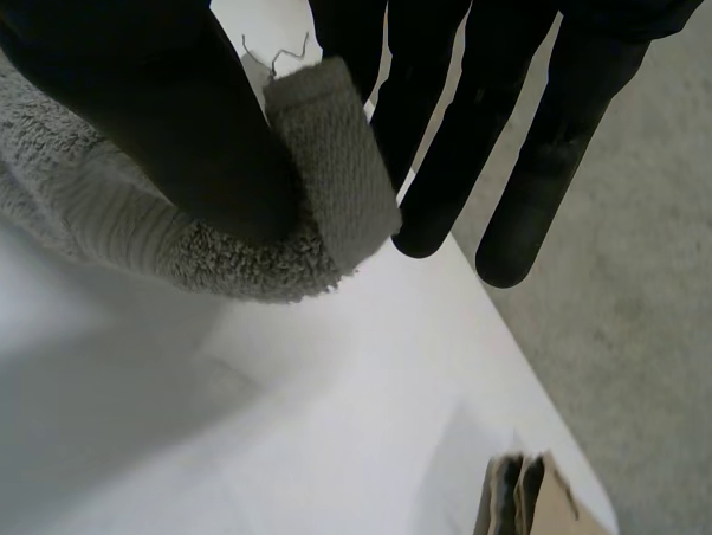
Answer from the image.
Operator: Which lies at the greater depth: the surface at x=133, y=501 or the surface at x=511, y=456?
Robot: The surface at x=511, y=456.
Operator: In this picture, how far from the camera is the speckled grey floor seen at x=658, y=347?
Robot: About 58.0 centimeters.
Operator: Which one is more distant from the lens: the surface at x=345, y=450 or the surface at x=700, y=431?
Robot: The surface at x=700, y=431.
